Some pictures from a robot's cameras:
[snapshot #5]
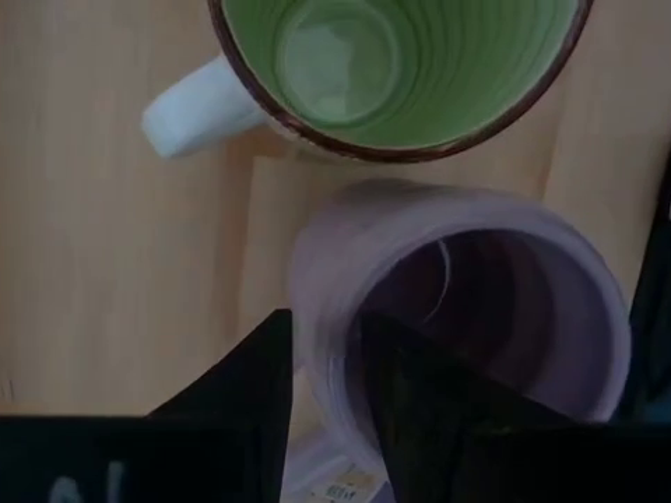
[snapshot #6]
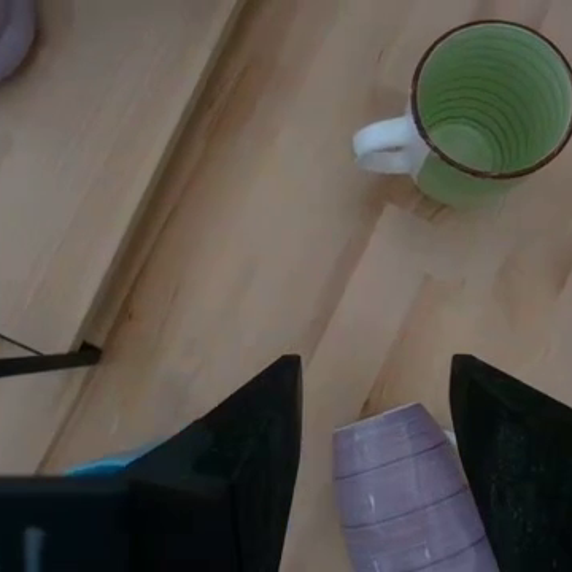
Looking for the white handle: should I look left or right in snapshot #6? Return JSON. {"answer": "right"}
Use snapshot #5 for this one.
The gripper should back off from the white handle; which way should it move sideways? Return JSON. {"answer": "right"}
